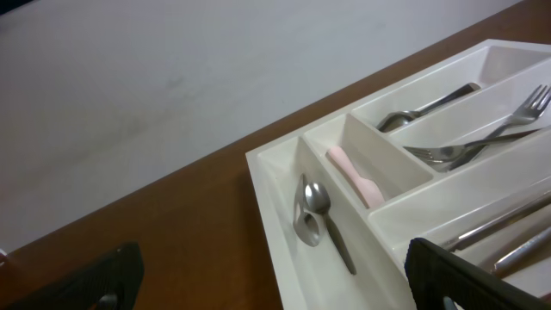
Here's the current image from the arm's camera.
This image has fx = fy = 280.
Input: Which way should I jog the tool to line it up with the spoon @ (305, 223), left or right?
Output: right
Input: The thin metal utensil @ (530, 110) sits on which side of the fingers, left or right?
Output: right
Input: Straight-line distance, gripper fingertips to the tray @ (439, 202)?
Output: 23 cm
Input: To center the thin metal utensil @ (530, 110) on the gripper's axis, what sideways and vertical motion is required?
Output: right: 31 cm, then down: 3 cm
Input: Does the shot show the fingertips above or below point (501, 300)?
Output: above
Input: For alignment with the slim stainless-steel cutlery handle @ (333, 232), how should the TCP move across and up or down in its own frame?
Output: right: 6 cm, then down: 14 cm
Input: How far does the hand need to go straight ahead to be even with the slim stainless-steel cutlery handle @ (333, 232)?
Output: 17 cm
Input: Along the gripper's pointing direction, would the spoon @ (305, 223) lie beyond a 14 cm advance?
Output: yes
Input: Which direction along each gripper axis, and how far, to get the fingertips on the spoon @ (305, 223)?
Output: right: 3 cm, then down: 15 cm, then forward: 19 cm
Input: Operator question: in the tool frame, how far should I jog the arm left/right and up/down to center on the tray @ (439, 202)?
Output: right: 15 cm, then down: 8 cm
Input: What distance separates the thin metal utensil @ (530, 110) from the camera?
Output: 34 cm
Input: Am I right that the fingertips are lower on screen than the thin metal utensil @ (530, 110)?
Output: yes
